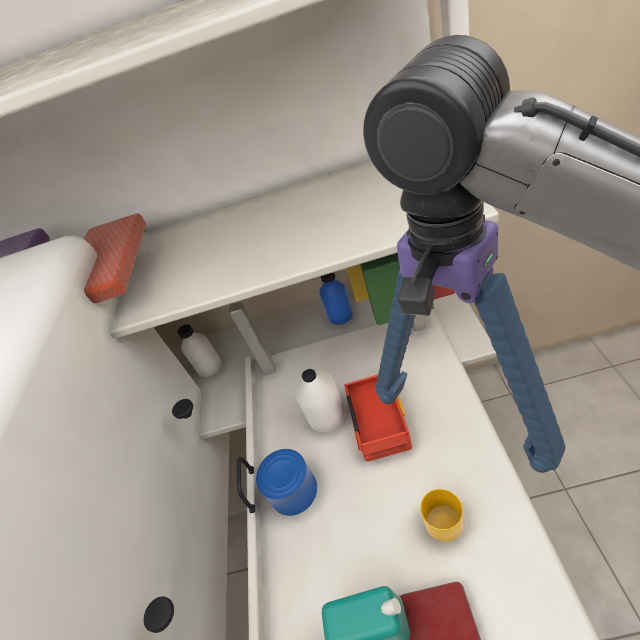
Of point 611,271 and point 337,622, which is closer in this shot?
point 337,622

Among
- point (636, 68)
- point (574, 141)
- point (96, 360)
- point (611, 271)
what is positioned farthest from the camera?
point (611, 271)

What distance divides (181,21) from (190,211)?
708mm

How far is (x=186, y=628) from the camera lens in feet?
3.649

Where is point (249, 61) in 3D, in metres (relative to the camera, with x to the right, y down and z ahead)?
(-0.194, -0.711, 1.221)

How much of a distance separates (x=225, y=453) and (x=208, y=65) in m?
1.302

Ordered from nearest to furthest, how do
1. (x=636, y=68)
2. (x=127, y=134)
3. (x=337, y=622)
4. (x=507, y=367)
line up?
1. (x=507, y=367)
2. (x=337, y=622)
3. (x=127, y=134)
4. (x=636, y=68)

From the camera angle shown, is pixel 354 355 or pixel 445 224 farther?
pixel 354 355

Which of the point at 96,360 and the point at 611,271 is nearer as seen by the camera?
the point at 96,360

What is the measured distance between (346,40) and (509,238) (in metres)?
1.016

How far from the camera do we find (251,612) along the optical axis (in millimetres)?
1034

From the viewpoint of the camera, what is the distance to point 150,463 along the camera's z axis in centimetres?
117.0

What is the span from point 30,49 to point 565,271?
2.072 m

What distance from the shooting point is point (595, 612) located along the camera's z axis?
1.536 m

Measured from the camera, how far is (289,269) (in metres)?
1.137

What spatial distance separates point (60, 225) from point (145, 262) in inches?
14.11

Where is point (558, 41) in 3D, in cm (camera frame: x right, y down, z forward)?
(72.2, -84.3, 134.4)

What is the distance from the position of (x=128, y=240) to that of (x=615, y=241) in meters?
1.201

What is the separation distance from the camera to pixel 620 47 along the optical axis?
137.9 centimetres

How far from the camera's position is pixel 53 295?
100.0 centimetres

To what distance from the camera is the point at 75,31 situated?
3.694 feet

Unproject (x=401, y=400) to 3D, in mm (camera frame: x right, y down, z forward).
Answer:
(253, 249, 1376)

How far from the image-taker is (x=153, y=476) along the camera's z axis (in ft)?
3.825
